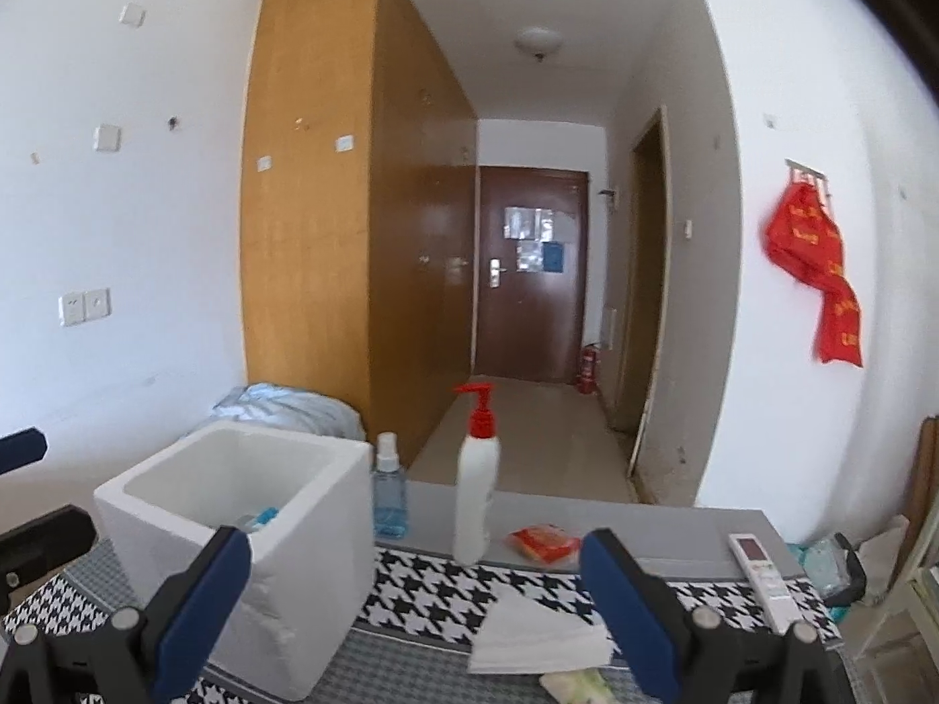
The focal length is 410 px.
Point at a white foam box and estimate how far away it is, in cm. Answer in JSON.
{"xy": [293, 602], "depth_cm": 24.1}
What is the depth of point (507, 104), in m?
2.694
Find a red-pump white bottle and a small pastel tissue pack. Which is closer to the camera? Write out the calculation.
Red-pump white bottle: pixel (474, 488), depth ≈ 40.2 cm
Small pastel tissue pack: pixel (592, 696), depth ≈ 23.1 cm
Depths: 23.1 < 40.2
Closer: small pastel tissue pack
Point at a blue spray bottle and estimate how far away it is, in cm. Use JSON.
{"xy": [390, 495], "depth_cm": 47.1}
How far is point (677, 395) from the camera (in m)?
1.507
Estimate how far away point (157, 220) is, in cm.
107.0
